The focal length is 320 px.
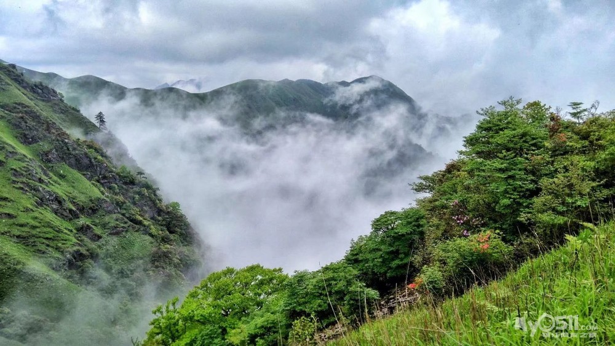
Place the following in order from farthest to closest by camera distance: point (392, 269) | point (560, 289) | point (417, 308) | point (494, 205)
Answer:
point (392, 269) > point (494, 205) > point (417, 308) > point (560, 289)

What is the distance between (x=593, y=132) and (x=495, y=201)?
22.6 ft

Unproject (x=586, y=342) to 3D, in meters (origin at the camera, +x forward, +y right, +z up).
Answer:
(2.71, 2.36, -1.43)

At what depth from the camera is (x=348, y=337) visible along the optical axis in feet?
13.1

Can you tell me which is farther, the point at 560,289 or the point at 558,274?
the point at 558,274

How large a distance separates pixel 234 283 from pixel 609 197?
79.8 ft

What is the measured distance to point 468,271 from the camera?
46.5 feet

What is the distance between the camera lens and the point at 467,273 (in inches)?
554

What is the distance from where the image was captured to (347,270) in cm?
1914

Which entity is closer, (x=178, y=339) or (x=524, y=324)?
(x=524, y=324)

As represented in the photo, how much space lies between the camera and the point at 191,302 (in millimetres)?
24719

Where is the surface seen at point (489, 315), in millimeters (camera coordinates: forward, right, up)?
(3809, 2165, -1694)

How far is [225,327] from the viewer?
23.3 metres

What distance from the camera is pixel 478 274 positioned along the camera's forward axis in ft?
42.2

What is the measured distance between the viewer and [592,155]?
15961 mm

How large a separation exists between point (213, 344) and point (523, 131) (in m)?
22.3

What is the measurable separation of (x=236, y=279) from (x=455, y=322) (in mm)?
25252

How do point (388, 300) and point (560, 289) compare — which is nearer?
point (560, 289)

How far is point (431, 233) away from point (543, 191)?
22.7 feet

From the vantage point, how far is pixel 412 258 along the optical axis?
774 inches

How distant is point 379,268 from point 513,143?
36.3 ft

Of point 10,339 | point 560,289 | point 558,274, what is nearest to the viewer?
point 560,289

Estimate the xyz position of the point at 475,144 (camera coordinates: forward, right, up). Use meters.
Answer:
(21.34, 11.15, 1.88)
